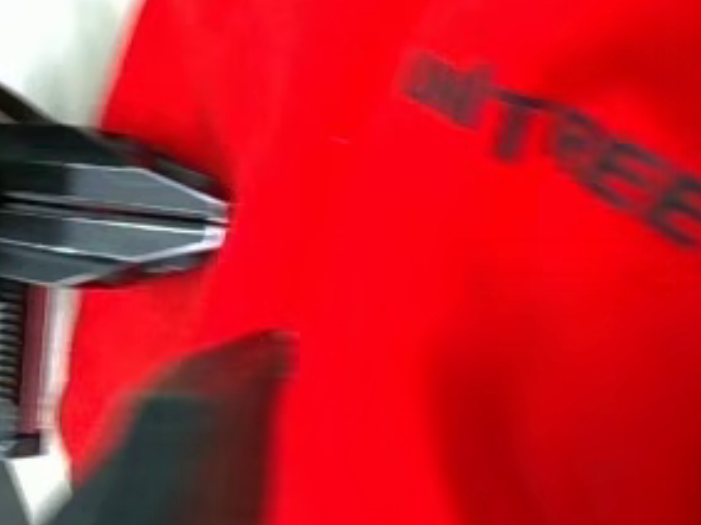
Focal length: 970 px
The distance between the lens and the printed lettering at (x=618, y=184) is 9.2 cm.
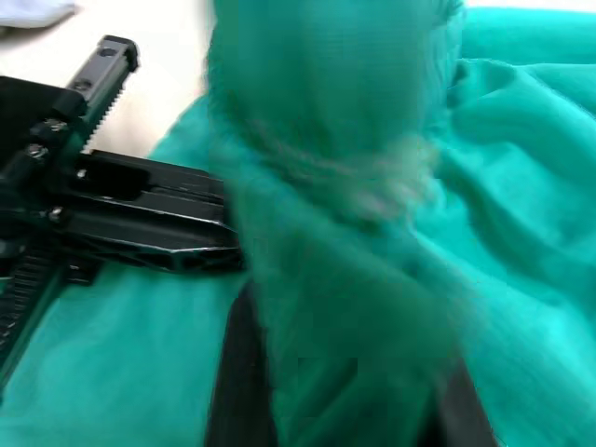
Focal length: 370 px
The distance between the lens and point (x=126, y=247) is 10.2 cm.
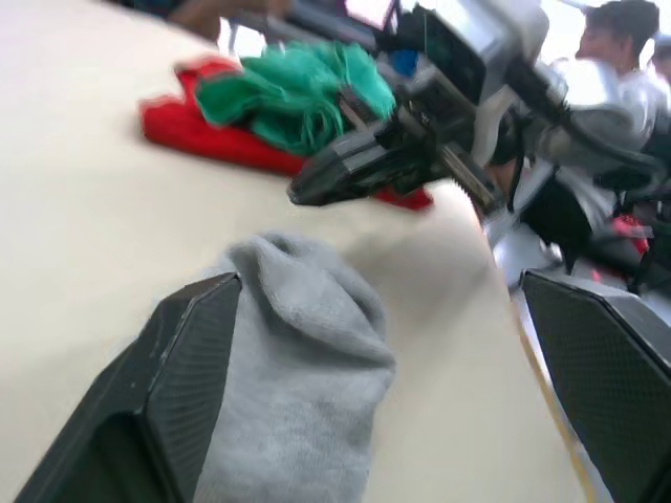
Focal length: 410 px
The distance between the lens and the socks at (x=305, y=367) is 13.4 cm.
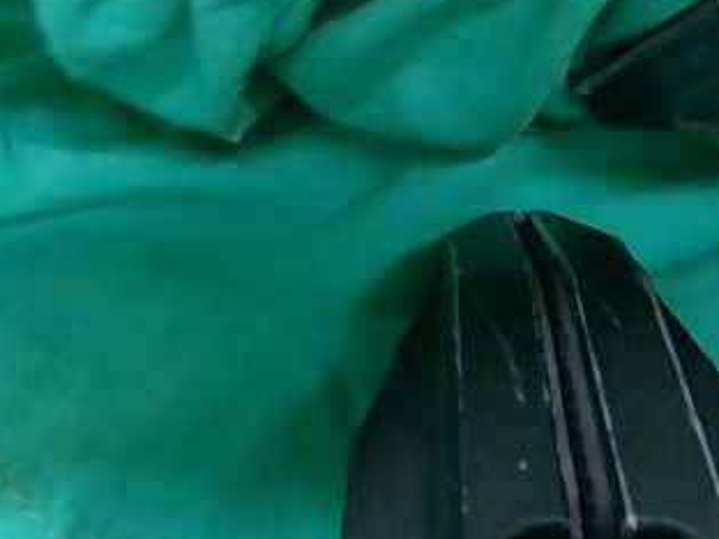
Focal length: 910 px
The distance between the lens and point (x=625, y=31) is 7.5 cm.
